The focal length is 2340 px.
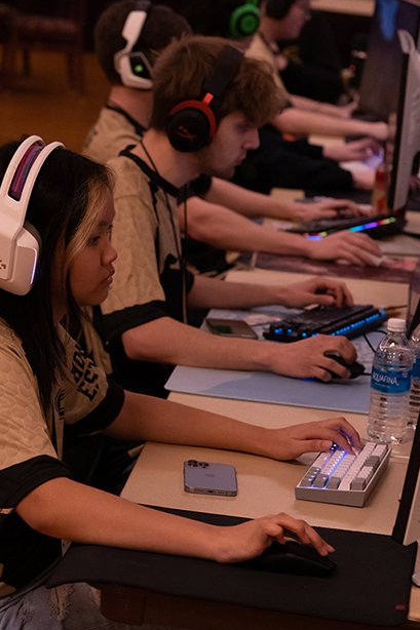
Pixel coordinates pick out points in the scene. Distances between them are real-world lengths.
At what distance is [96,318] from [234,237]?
5.09 ft

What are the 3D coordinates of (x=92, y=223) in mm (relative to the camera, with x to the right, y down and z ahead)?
(-152, -119, 3052)

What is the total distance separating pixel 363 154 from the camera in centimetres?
828

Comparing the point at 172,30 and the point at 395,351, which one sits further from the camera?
the point at 172,30

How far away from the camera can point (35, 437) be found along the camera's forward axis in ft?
9.22

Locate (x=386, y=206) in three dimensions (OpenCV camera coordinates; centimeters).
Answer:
(49, -30, 654)

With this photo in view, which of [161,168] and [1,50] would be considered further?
[1,50]

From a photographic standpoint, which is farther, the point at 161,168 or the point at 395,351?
the point at 161,168

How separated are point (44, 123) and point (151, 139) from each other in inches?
439

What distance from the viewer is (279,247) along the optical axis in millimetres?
5856

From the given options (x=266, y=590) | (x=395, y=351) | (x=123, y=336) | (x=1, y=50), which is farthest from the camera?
(x=1, y=50)

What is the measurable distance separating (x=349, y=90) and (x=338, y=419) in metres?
8.55

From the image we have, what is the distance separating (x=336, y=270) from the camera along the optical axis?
564cm

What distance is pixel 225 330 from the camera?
455 centimetres

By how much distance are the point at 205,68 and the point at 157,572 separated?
1.88 m

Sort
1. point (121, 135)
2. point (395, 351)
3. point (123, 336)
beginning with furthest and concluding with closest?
point (121, 135), point (123, 336), point (395, 351)

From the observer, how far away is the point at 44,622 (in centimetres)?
304

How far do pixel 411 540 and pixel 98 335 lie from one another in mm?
1775

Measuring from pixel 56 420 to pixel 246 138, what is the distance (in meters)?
1.35

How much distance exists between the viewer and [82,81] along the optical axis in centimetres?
1855

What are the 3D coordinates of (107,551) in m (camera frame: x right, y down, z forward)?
(-0.12, 0.28, 2.76)

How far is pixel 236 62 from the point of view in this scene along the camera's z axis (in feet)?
14.4

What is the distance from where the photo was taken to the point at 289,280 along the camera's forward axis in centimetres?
540
